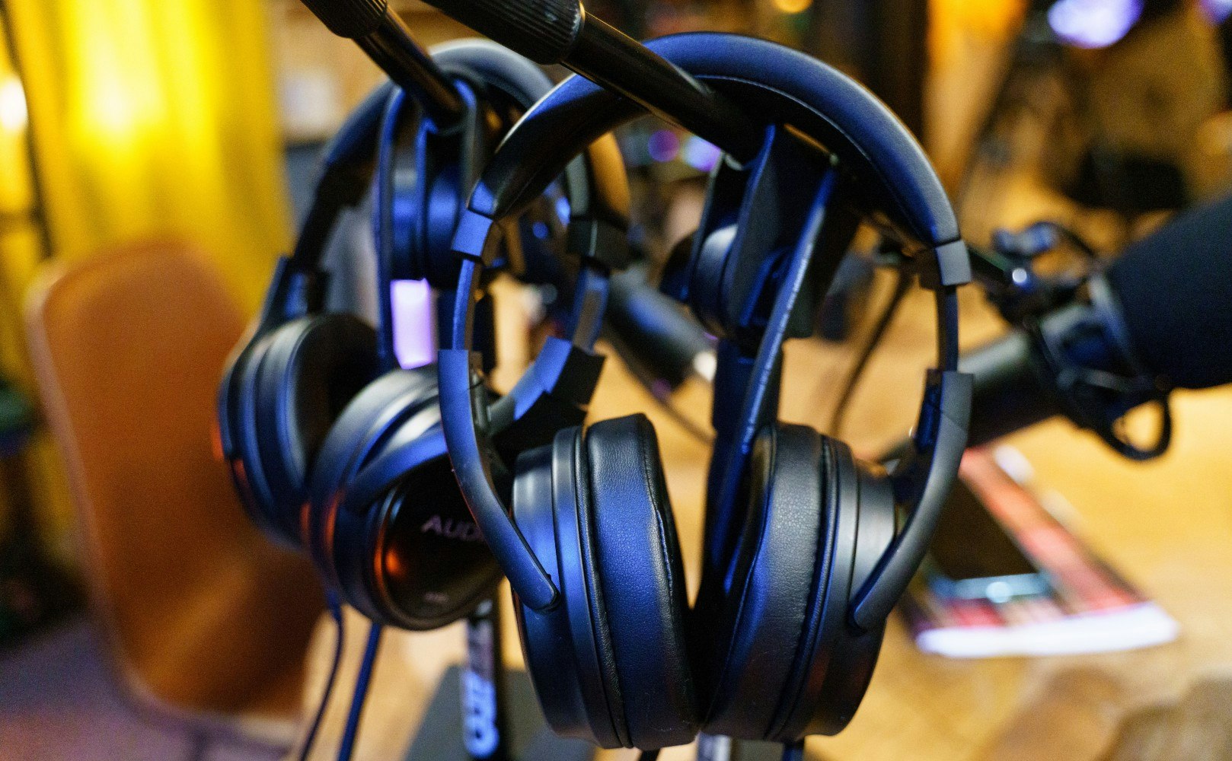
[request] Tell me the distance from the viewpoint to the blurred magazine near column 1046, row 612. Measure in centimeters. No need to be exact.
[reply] Approx. 57 cm.
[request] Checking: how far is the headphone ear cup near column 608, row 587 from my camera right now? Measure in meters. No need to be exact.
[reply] Approx. 0.28 m.
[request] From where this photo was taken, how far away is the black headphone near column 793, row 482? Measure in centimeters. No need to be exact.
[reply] Approx. 29 cm.
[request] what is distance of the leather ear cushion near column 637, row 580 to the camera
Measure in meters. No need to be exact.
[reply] Approx. 0.28 m.
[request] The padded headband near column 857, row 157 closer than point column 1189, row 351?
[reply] Yes.
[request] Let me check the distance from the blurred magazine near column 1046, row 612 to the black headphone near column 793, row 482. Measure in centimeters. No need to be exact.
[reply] Approx. 36 cm.
